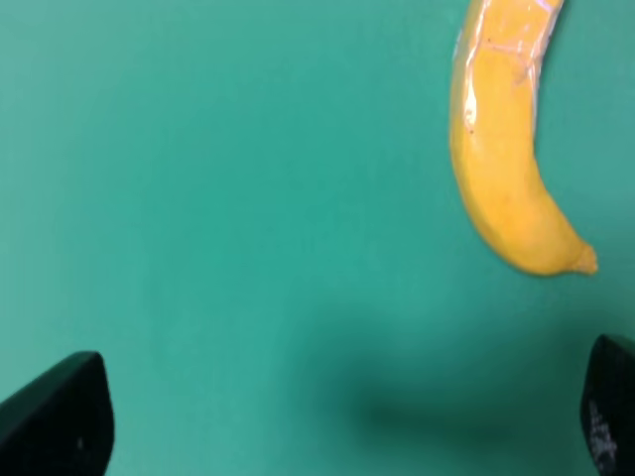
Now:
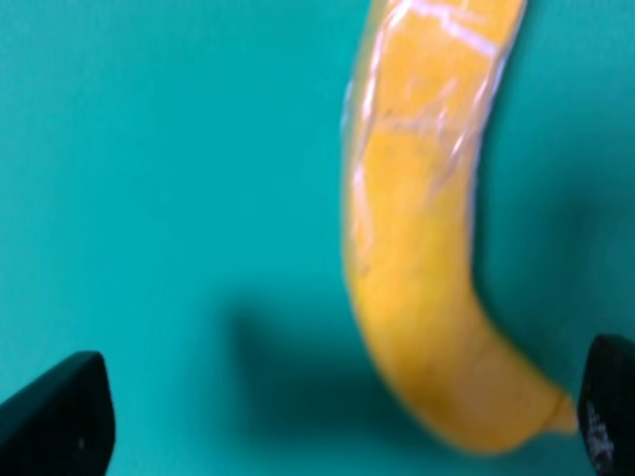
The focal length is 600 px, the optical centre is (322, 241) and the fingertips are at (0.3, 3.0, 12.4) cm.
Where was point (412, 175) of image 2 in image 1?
[501, 77]
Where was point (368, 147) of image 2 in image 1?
[476, 58]
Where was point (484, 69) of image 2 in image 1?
[545, 20]
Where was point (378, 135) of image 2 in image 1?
[482, 52]
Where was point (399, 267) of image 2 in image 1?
[492, 131]
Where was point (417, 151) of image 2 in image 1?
[504, 63]
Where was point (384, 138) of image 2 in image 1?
[486, 54]
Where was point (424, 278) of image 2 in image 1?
[506, 138]
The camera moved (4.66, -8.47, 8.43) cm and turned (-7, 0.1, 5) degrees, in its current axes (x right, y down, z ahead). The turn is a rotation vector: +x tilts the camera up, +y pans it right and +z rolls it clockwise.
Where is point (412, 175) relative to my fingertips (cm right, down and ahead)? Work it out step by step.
Same point in image 1: (501, 77)
Lens distortion: small
Corrected for the turn = (501, 77) rotated by (7, -0.1, -5) degrees = (489, -21)
Disparity in y = -21 - 175 = -196 px
Pixels from centre = -21 - 241 = -262 px
Depth = (focal length · move down - pixels from centre · move ahead) / disparity = (600 · (-8.47) - (-262) · 8.43) / (-196) = (-5082 - (-2208.66)) / (-196) = -2873.34 / (-196) = 14.7 cm
Right of the camera = (x - centre x) · depth / focal length = (412 - 322) · 14.7 / 600 = 2.2 cm
Down from the camera = (y - centre y) · depth / focal length = (175 - 241) · 14.7 / 600 = -1.6 cm
From the fingertips = (right, down, depth) - fingertips = (2.2, -1.6, 14.7) - (0.3, 3.0, 12.4) = (1.9, -4.6, 2.3) cm
Would the fingertips close on that exact spot? no
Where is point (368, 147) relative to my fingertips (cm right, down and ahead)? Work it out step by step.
Same point in image 1: (476, 58)
Lens distortion: small
Corrected for the turn = (476, 58) rotated by (7, -0.1, -5) degrees = (462, -39)
Disparity in y = -39 - 147 = -186 px
Pixels from centre = -39 - 241 = -280 px
Depth = (focal length · move down - pixels from centre · move ahead) / disparity = (600 · (-8.47) - (-280) · 8.43) / (-186) = (-5082 - (-2360.4)) / (-186) = -2721.6 / (-186) = 14.6 cm
Right of the camera = (x - centre x) · depth / focal length = (368 - 322) · 14.6 / 600 = 1.1 cm
Down from the camera = (y - centre y) · depth / focal length = (147 - 241) · 14.6 / 600 = -2.3 cm
From the fingertips = (right, down, depth) - fingertips = (1.1, -2.3, 14.6) - (0.3, 3.0, 12.4) = (0.8, -5.3, 2.2) cm
Would the fingertips close on that exact spot? no
